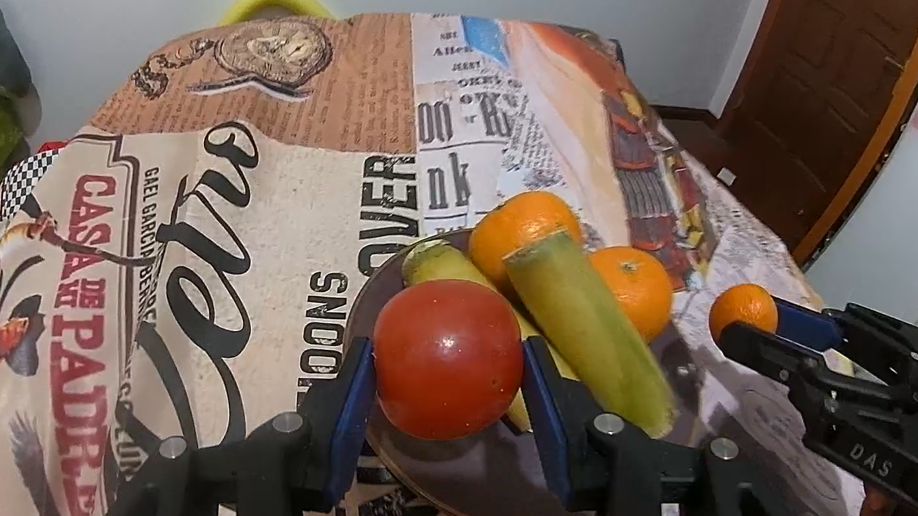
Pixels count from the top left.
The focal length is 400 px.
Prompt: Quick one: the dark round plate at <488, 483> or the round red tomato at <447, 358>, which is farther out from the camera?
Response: the dark round plate

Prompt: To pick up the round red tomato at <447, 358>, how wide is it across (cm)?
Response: 4.2 cm

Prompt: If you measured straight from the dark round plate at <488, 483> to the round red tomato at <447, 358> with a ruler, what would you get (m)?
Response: 0.087 m

